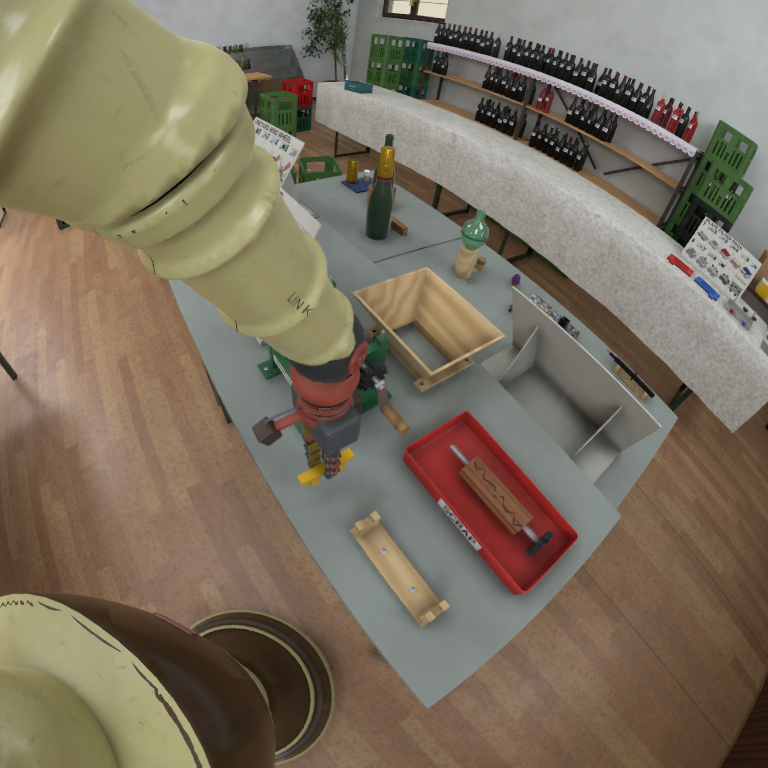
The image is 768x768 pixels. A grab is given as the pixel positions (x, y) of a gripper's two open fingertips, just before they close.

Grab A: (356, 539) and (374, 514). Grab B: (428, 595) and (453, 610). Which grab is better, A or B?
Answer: B

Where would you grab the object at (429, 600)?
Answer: [[382, 590], [419, 561]]

